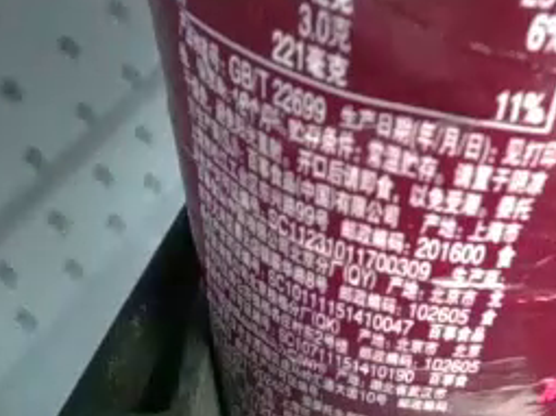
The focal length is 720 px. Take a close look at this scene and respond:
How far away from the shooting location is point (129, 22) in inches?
9.66

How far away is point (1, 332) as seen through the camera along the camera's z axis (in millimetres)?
229

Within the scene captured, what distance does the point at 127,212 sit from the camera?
0.27m

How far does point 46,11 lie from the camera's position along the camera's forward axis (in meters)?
0.21

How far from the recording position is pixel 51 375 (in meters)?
0.24

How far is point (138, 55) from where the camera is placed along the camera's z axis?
0.834ft

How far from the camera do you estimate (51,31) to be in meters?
0.21

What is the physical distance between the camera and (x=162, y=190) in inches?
11.45

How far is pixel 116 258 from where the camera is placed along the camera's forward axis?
0.27 metres
